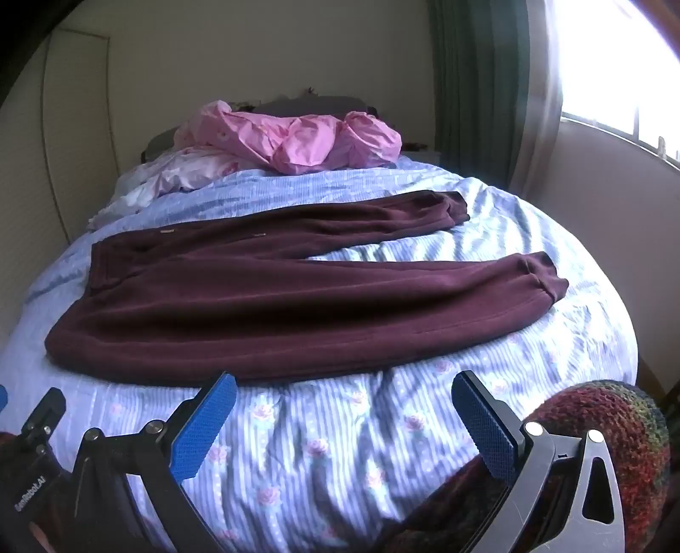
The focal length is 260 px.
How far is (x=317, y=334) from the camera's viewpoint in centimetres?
29.1

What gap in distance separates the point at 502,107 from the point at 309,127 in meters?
1.310

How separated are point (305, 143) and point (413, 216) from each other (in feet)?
1.727

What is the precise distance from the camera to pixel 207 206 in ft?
2.004

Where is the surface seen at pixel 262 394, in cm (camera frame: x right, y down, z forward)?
(-8.5, 10.8, 25.1)

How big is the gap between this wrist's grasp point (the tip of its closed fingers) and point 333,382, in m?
0.144

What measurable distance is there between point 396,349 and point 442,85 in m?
2.327

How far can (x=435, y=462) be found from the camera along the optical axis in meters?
0.193

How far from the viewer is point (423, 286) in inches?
12.15

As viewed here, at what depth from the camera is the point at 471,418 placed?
3.42 inches

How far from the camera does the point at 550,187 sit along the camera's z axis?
1009mm

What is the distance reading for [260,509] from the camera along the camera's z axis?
0.161 m

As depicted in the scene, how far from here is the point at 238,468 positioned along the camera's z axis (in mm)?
188

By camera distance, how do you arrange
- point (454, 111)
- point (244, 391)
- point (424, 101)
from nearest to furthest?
point (244, 391) < point (454, 111) < point (424, 101)

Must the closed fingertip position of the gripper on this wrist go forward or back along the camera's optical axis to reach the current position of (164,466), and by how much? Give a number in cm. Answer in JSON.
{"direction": "back", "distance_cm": 8.3}

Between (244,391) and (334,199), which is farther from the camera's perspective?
(334,199)

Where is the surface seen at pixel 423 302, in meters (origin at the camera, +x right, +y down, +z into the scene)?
(0.096, 0.013, 0.307)

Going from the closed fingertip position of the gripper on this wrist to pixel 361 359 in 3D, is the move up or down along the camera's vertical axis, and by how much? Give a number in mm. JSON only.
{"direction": "down", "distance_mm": 33}

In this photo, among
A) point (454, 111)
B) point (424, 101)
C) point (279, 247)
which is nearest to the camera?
point (279, 247)

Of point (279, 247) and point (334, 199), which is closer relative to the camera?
point (279, 247)

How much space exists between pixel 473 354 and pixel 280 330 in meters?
0.223

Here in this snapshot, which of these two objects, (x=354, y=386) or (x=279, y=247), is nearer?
(x=354, y=386)

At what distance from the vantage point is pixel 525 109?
37.19 inches

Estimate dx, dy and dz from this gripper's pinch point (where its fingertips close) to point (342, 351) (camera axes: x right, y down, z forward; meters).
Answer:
(-0.002, 0.024, 0.135)

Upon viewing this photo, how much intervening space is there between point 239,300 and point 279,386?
0.374 ft

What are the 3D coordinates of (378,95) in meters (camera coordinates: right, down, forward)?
(0.294, -1.675, 1.772)

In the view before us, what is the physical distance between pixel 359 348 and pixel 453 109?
2150mm
